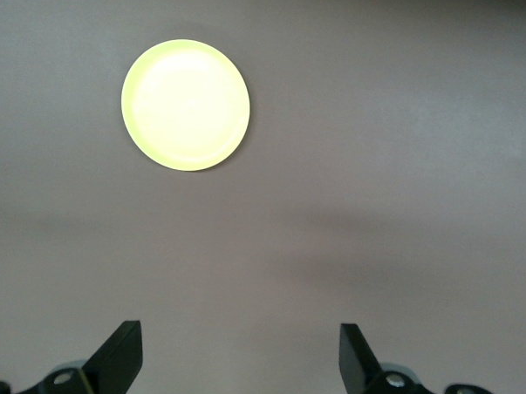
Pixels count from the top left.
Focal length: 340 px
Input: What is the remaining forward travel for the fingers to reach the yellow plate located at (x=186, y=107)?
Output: 14.3 inches.
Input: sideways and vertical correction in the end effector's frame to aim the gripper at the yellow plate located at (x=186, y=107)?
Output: Left: 4.2 inches / up: 6.7 inches.
